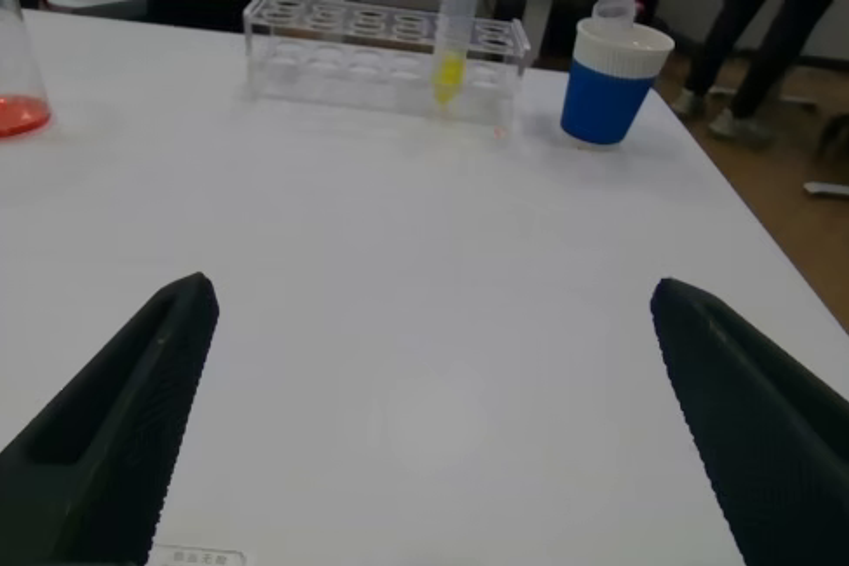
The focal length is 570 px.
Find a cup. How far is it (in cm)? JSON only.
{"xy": [623, 51], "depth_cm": 43.2}
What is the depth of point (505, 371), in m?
0.296
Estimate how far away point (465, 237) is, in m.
0.382
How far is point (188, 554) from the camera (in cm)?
21.2
